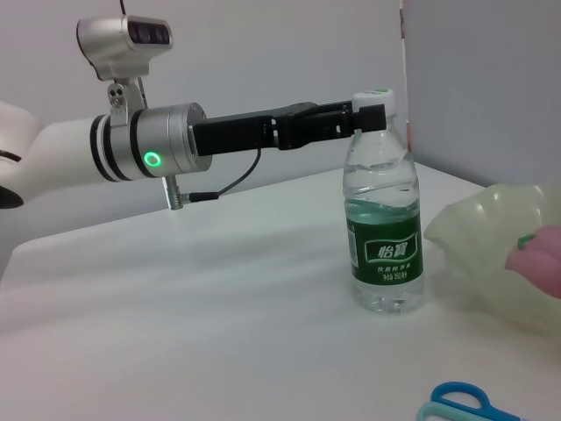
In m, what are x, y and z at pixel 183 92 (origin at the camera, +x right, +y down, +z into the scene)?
(-0.147, -0.170, 0.760)

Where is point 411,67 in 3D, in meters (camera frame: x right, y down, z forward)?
(0.191, -0.222, 0.818)

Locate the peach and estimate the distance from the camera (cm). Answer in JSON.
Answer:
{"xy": [543, 260], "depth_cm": 40.7}

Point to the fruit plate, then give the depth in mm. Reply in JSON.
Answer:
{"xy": [469, 246], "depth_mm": 472}

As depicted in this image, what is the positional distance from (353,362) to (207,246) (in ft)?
0.964

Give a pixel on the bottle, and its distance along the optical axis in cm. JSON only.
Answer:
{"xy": [383, 230], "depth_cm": 40.7}

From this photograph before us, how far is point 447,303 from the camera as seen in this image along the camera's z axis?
17.47 inches

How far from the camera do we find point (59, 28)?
0.692 meters

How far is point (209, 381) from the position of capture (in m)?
0.387

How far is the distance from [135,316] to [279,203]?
302 millimetres

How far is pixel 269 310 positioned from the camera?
471mm

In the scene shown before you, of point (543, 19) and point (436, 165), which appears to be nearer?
point (543, 19)

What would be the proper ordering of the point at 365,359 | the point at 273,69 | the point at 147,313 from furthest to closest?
the point at 273,69 > the point at 147,313 > the point at 365,359

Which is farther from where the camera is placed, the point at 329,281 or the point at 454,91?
the point at 454,91

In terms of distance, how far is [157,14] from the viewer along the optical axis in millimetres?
718

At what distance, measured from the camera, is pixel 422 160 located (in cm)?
84.9

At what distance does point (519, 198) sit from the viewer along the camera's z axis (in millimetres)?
503

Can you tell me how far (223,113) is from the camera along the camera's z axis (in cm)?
78.6

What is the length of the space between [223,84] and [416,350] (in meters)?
0.513

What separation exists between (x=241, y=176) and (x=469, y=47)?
355 millimetres
